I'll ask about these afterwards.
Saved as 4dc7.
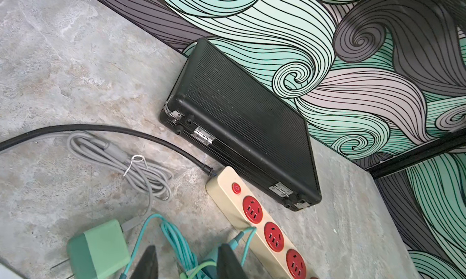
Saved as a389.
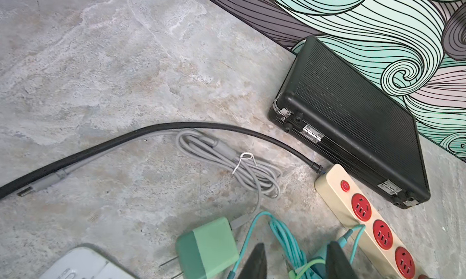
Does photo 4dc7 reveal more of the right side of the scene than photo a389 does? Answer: Yes
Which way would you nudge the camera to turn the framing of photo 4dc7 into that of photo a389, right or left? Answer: Left
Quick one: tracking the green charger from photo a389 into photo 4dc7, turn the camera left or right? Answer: Left
